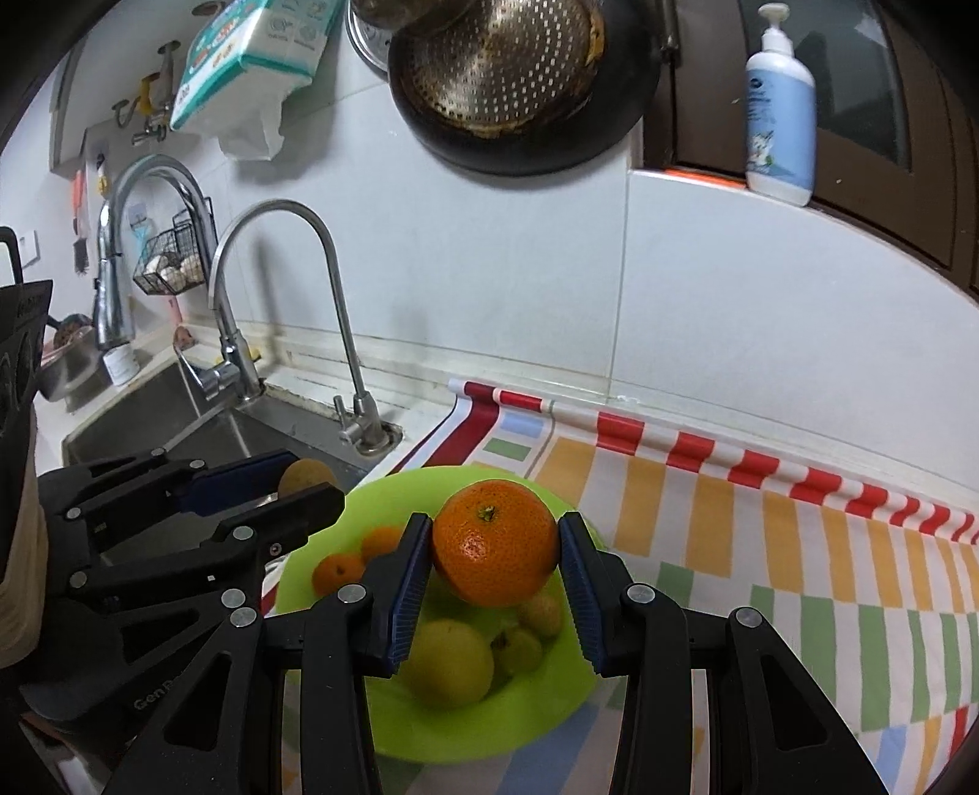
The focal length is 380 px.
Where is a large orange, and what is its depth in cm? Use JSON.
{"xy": [494, 534], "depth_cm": 10.3}
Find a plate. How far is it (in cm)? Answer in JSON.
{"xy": [535, 702], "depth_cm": 15.7}
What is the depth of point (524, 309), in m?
0.33
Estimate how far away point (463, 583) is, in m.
0.10
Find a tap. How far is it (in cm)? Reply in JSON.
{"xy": [236, 368], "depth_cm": 44.6}
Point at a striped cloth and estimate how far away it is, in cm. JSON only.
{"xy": [735, 503], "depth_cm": 27.7}
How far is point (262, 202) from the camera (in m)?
0.19
